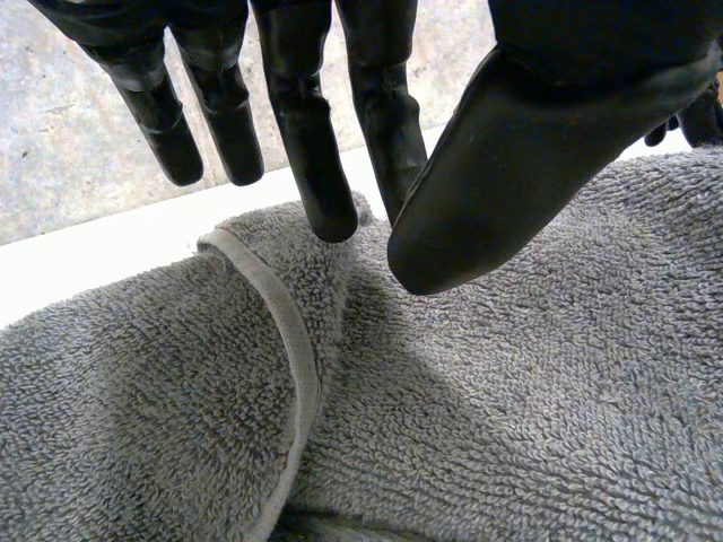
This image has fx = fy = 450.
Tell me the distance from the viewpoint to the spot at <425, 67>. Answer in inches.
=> 32.0 in
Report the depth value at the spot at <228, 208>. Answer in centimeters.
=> 56.7 cm
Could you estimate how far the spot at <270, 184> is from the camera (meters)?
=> 0.640 m
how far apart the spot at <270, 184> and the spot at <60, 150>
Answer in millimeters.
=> 266 mm
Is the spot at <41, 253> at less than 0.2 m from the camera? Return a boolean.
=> false
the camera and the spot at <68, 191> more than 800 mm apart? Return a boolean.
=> false
